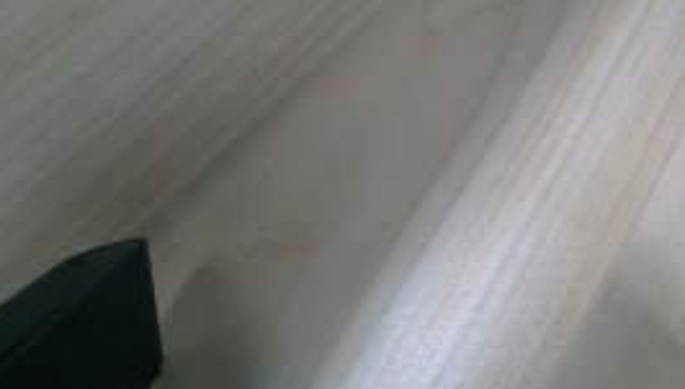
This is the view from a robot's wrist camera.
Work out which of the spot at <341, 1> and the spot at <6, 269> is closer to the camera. The spot at <6, 269>.
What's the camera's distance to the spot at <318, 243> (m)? 0.129 meters.
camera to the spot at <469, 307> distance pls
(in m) 0.119 meters.
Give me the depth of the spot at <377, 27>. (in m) 0.159 meters.
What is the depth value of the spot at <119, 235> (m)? 0.132 meters.
